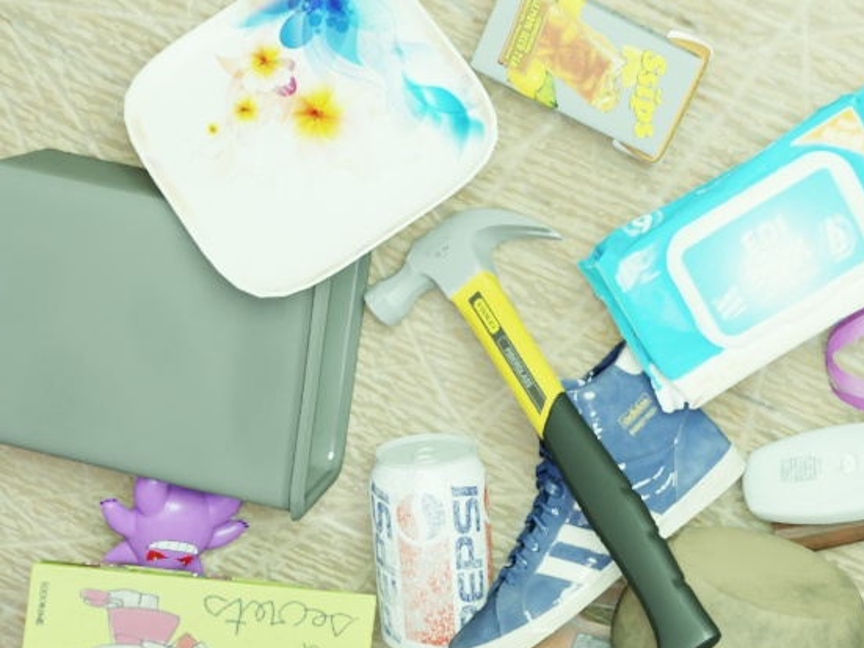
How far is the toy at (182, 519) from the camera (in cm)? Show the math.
Edges: (101, 509), (247, 525)
Actual span ≈ 10.1 cm
Span in pixels = √((247 - 101)² + (525 - 509)²) = 147 px
Focal length ≈ 1440 px
Distance from the camera = focal length · actual span / span in pixels = 1440 · 10.1 / 147 = 98.9 cm
